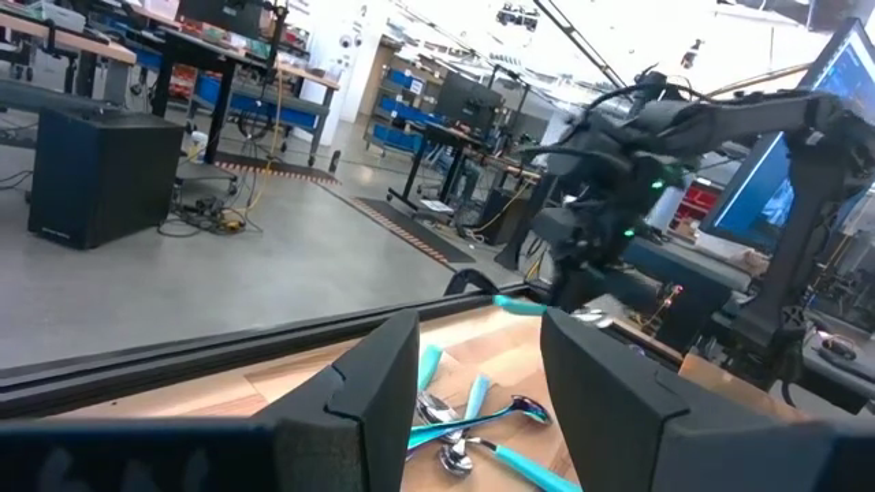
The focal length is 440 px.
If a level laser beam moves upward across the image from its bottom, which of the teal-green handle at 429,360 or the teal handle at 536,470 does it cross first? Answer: the teal handle
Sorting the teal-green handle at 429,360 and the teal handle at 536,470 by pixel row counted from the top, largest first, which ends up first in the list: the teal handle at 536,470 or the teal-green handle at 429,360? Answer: the teal handle
